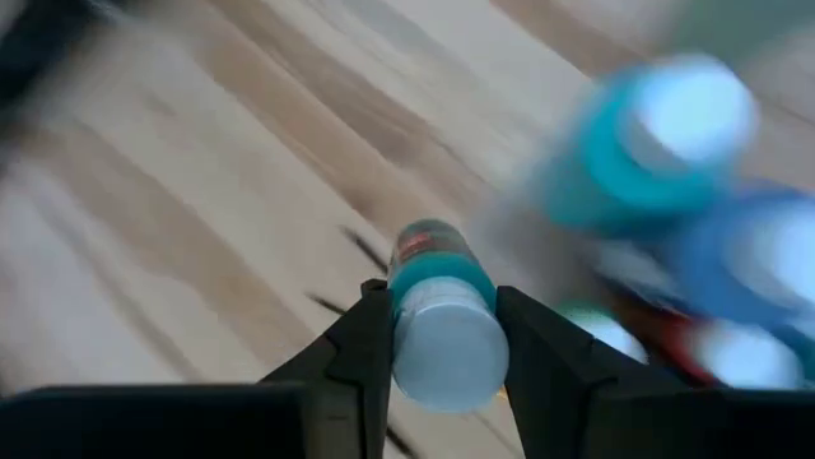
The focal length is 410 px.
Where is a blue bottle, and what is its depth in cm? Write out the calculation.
Pixel: (638, 174)
Edge pixels: (590, 105), (712, 200)
Size in pixels = sqrt((712 - 590)**2 + (200 - 105)**2) = 155 px
Physical size ~ 5.1 cm
Distance = focal length * physical size / size in pixels = 410 * 5.1 / 155 = 13.5 cm
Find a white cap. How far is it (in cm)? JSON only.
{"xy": [451, 348], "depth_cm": 8.9}
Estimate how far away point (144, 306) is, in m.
0.335
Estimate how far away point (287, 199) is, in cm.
31.6
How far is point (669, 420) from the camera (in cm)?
4.3
